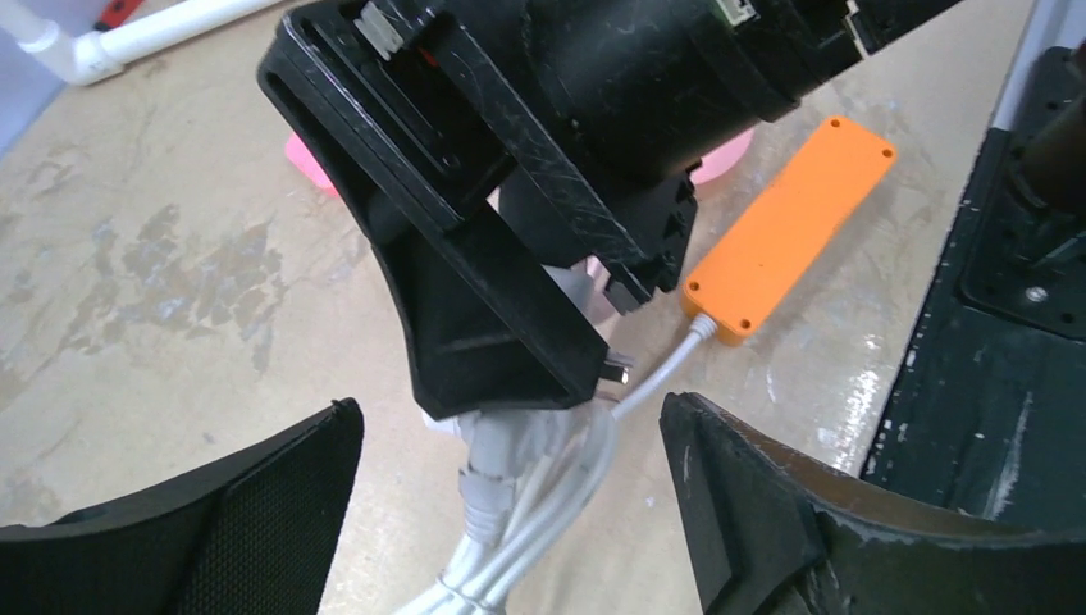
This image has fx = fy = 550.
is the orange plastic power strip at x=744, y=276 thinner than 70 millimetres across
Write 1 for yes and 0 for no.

1

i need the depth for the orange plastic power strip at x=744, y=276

326 millimetres

